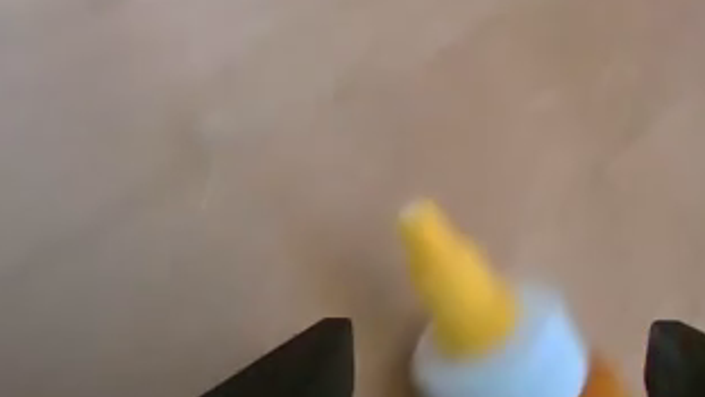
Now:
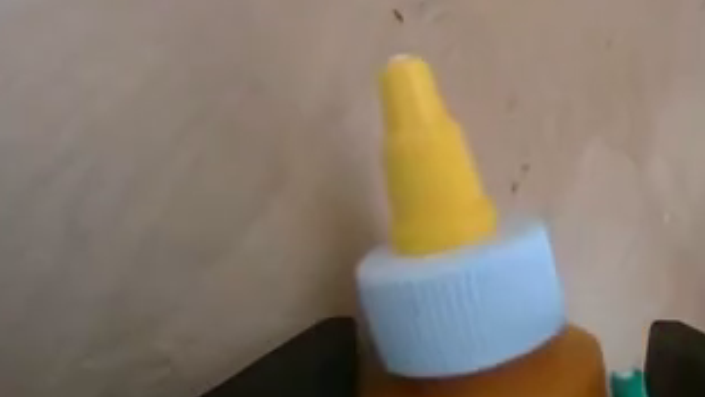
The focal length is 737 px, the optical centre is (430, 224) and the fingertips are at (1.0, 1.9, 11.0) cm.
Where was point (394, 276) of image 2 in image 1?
[451, 381]
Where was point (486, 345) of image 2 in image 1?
out of view
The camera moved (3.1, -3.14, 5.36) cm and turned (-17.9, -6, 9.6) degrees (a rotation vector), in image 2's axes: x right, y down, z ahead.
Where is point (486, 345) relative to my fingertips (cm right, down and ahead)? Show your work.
Same point in image 1: out of view, so can't triangulate
Depth by eye ≈ 10.0 cm
Right of the camera = (x − centre x) × depth / focal length = (486 − 430) × 10.0 / 737 = 0.8 cm
Down from the camera = (y − centre y) × depth / focal length = (345 − 224) × 10.0 / 737 = 1.6 cm
Offset = (right, down, depth) − fingertips = (0.8, 1.6, 10.0) − (1.0, 1.9, 11.0) = (-0.2, -0.3, -1.0) cm
Would closing now pinch that exact spot? yes
